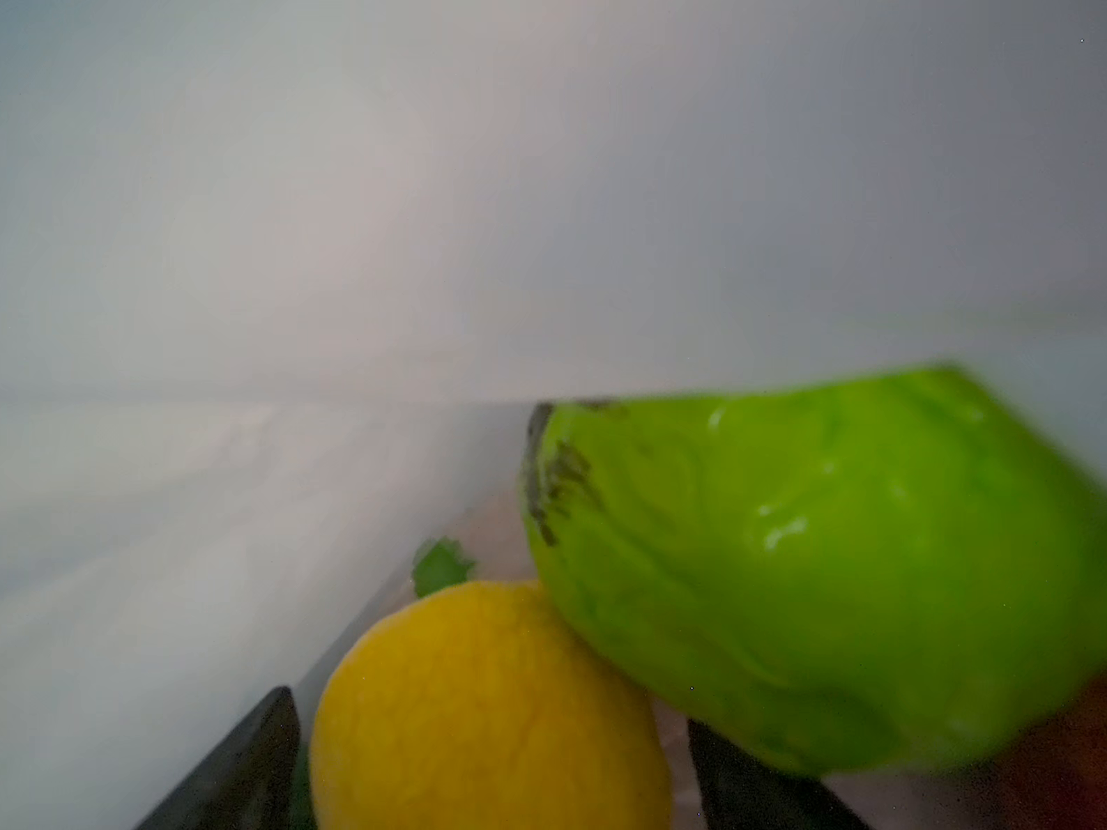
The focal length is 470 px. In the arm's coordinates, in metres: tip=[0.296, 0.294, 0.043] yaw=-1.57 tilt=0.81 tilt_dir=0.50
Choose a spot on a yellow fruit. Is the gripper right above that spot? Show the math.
Yellow fruit: at (486, 716)
Spot straight below the gripper: (481, 705)
Error right in the image ~ 0.013 m
Error up in the image ~ 0.007 m (measured parallel to the ground, though from here the point appears below the landing spot)
Image right, in the arm's axes = (cos(yaw), sin(yaw)) = (cos(-1.57), sin(-1.57)) = (0.001, -1.000)
Image up, in the arm's axes = (-sin(yaw), cos(yaw)) = (1.000, 0.001)
Move = error right * image right + error up * image up = 0.013 * (0.001, -1.000) + 0.007 * (1.000, 0.001) = (0.007, -0.013) m
Goal = tip + move = (0.296, 0.294) + (0.007, -0.013) = (0.303, 0.281) m
Distance to move = sqrt(0.007**2 + (-0.013)**2) = 0.015 m
Lined up (within 0.02 m)? 0.015 < 0.02, so yes
